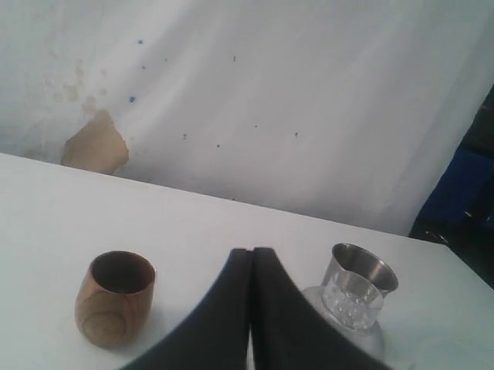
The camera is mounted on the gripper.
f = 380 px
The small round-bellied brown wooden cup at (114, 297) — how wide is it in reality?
That'd be about 7.7 cm.

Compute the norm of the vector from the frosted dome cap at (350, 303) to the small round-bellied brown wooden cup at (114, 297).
26.8 cm

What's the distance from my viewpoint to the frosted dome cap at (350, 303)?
I'd estimate 45.5 cm.

